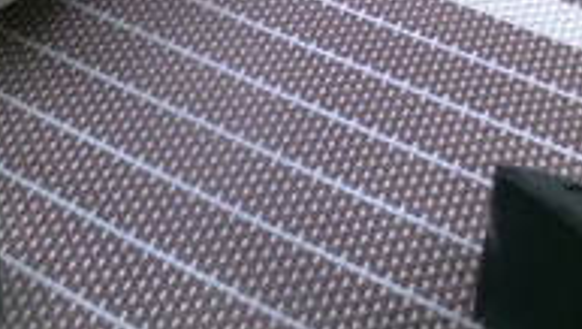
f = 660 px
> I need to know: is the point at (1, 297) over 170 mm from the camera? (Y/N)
N
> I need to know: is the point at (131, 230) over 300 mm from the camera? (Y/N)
N
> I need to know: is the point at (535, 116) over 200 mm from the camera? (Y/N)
N
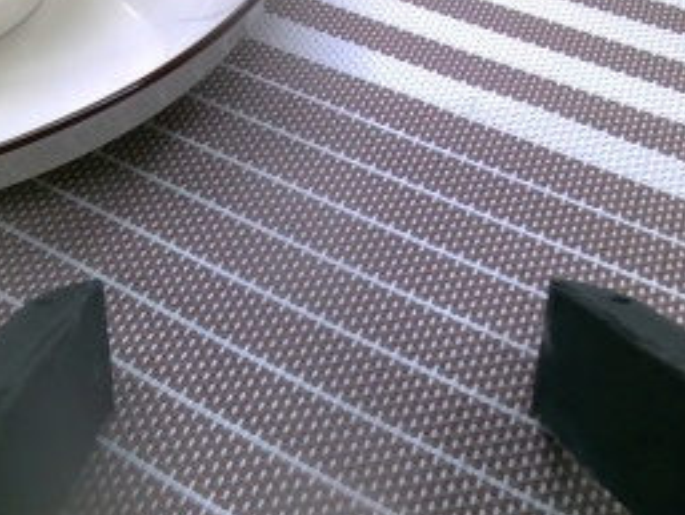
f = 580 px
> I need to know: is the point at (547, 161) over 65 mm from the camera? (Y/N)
Y
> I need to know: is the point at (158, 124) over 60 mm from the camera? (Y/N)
Y
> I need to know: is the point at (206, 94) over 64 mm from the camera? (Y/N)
Y
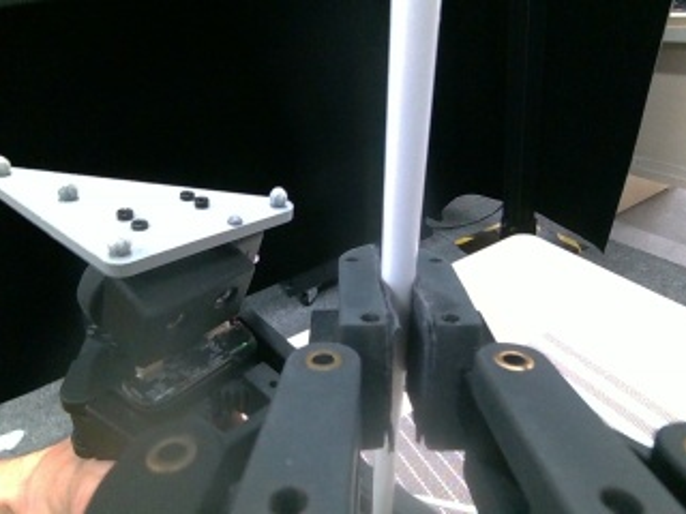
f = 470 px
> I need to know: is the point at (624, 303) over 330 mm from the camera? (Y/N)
Y
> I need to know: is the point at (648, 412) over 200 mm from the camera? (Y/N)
Y
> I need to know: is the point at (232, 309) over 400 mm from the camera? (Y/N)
N
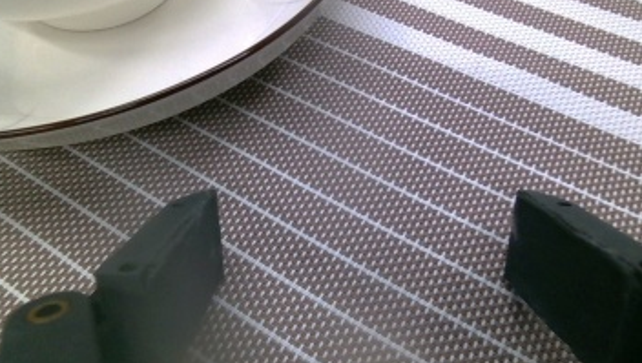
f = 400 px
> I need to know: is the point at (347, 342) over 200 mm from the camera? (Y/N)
N
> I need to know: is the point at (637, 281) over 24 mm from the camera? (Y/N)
Y
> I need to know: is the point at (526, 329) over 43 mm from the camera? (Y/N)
Y
